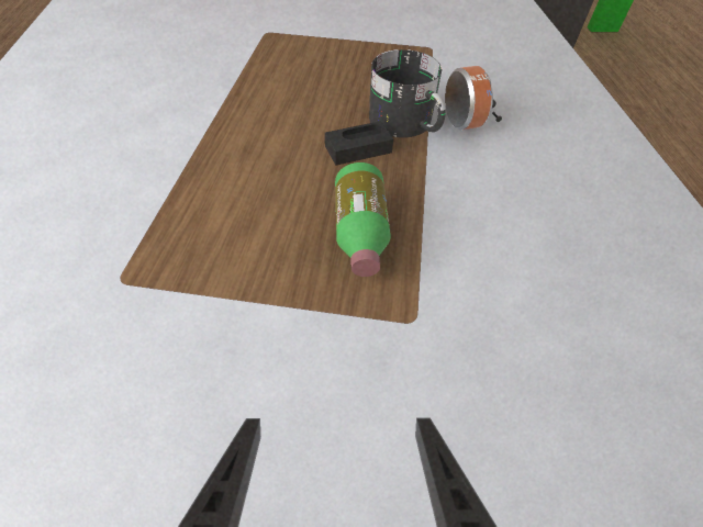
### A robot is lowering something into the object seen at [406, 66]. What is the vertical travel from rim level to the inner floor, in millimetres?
79

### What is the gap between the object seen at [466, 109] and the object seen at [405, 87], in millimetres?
21

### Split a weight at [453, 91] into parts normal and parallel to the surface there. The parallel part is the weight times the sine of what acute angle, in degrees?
90

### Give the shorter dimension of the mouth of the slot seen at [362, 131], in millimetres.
23

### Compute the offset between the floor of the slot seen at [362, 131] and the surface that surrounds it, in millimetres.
9

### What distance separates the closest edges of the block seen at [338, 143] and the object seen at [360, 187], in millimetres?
67

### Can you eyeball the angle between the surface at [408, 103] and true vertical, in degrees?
1

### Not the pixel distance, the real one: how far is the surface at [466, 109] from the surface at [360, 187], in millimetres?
236

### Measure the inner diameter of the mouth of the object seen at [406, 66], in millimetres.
96

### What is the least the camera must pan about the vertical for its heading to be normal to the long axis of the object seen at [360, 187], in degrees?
88

